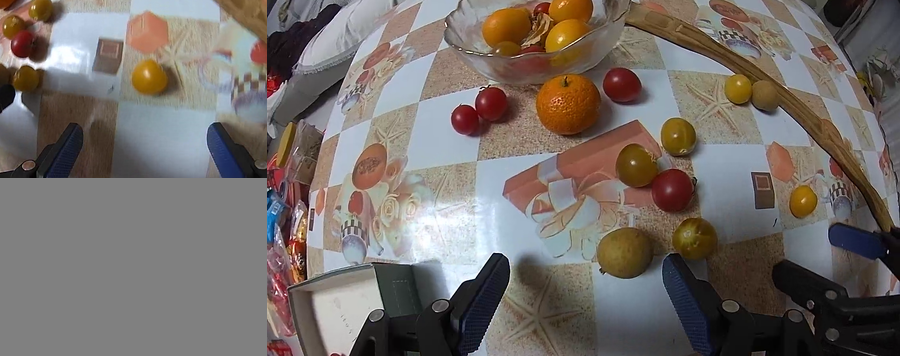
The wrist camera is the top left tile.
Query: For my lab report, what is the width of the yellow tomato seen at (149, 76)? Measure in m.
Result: The yellow tomato seen at (149, 76) is roughly 0.024m across.
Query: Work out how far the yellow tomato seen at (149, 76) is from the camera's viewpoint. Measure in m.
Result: Seen from the camera, the yellow tomato seen at (149, 76) lies at a depth of 0.114m.
